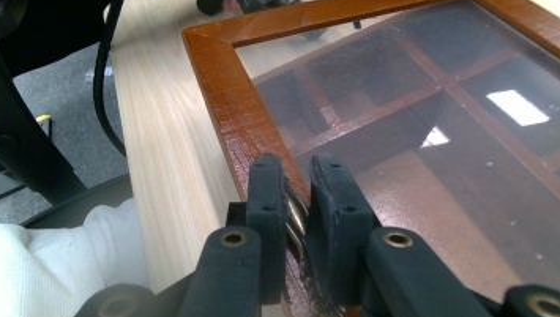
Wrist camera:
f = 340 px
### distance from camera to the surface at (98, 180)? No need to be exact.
The depth is 123 centimeters.

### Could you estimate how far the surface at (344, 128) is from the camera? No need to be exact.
19 centimeters or so.

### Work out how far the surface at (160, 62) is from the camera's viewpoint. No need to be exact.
Looks like 35 centimeters.

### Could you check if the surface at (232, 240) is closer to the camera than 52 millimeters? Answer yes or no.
no

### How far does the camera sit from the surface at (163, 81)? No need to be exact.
Estimated at 33 centimeters.

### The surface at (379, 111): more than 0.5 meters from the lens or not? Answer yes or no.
no

